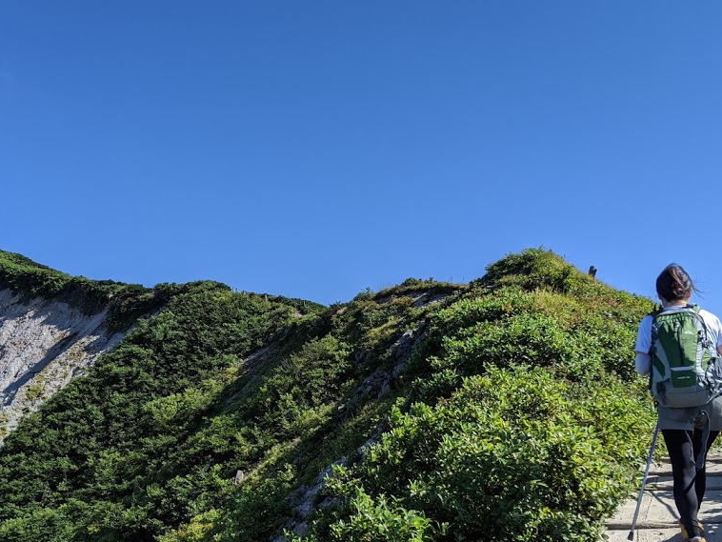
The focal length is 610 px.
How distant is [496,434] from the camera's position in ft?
19.0

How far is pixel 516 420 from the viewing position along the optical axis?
21.1ft

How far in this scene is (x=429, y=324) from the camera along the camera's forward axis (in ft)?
54.0

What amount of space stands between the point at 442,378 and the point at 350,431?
12.6 ft

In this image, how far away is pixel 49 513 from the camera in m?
21.8

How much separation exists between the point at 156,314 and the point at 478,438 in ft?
106

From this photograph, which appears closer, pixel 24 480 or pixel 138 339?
pixel 24 480

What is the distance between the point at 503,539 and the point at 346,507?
1510 mm

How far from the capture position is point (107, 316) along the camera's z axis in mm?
36801

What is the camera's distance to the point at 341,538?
4983 mm

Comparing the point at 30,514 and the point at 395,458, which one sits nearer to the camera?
the point at 395,458

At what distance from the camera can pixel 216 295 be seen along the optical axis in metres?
36.6

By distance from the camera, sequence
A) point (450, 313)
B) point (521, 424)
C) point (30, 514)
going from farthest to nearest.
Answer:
1. point (30, 514)
2. point (450, 313)
3. point (521, 424)

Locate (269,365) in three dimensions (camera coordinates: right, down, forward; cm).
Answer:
(-412, 423, 2679)

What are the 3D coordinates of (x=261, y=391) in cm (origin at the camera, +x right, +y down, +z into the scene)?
(-348, 419, 2085)

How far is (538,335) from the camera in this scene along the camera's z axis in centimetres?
1012

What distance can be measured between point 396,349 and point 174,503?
7.51 m

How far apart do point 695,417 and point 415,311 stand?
1798 centimetres

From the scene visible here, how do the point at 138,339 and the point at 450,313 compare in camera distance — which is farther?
the point at 138,339

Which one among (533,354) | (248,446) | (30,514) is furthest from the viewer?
(30,514)

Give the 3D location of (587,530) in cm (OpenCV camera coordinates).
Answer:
(177, 205, 495)

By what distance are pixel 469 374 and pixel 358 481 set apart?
12.4ft

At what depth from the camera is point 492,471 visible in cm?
525
